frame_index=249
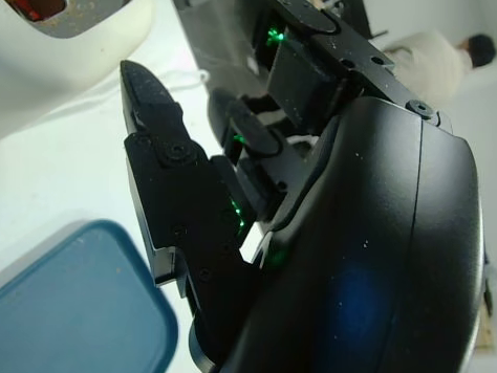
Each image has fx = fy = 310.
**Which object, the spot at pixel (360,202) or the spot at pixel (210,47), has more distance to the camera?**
The spot at pixel (210,47).

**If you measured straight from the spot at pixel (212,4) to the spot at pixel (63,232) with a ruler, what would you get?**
About 107.9 inches.

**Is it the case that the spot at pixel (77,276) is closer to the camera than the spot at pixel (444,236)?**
No.

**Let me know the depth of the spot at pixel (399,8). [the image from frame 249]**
About 133.3 inches.

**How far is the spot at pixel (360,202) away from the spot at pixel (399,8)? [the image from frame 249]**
About 166.5 inches.

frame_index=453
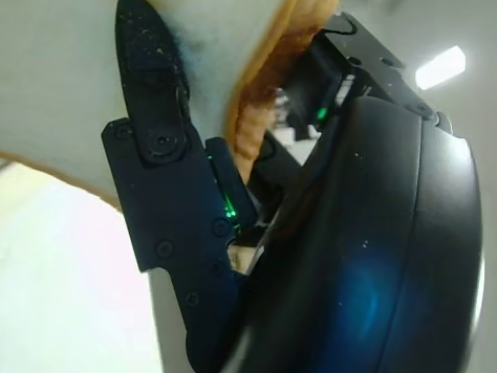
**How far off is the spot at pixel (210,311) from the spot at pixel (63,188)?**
About 14.3 inches.

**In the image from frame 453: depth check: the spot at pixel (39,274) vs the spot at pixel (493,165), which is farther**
The spot at pixel (493,165).

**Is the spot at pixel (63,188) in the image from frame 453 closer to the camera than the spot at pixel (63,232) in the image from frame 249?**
No.

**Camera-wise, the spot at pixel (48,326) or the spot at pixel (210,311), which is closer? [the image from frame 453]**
The spot at pixel (210,311).

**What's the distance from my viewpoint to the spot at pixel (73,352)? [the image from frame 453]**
About 14.3 inches.

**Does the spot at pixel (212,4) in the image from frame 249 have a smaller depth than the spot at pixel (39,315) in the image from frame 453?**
No.

